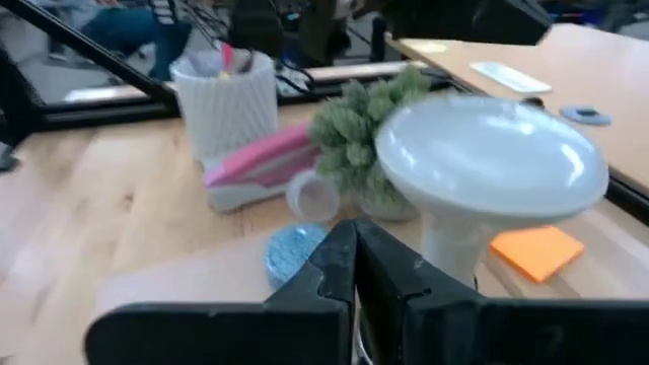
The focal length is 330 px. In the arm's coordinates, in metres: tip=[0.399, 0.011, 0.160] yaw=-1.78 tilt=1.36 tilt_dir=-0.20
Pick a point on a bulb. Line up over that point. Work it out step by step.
Bulb: at (487, 152)
Where the gripper would land: below the picture
Offset right in the picture ≈ 0.057 m
Offset up in the picture ≈ 0.037 m
Picture right, in the arm's axes = (cos(yaw), sin(yaw)) = (cos(-1.78), sin(-1.78)) = (-0.208, -0.978)
Picture up, in the arm's axes = (-sin(yaw), cos(yaw)) = (0.978, -0.208)
Move = offset right × picture right + offset up × picture up = 0.057 × (-0.208, -0.978) + 0.037 × (0.978, -0.208) = (0.024, -0.063) m
Target = tip + move = (0.399, 0.011) + (0.024, -0.063) = (0.423, -0.052) m
Length of the move = √(0.024² + (-0.063)²) = 0.067 m
Lined up already (within 0.02 m)? 0.067 ≥ 0.02, so no
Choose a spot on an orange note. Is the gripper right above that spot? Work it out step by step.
Orange note: at (537, 249)
Where the gripper would land: below the picture
Offset right in the picture ≈ 0.188 m
Offset up in the picture ≈ 0.142 m
Picture right, in the arm's axes = (cos(yaw), sin(yaw)) = (cos(-1.78), sin(-1.78)) = (-0.208, -0.978)
Picture up, in the arm's axes = (-sin(yaw), cos(yaw)) = (0.978, -0.208)
Move = offset right × picture right + offset up × picture up = 0.188 × (-0.208, -0.978) + 0.142 × (0.978, -0.208) = (0.100, -0.213) m
Target = tip + move = (0.399, 0.011) + (0.100, -0.213) = (0.499, -0.202) m
Length of the move = √(0.100² + (-0.213)²) = 0.235 m
Lined up (within 0.02 m)? 0.235 ≥ 0.02, so no
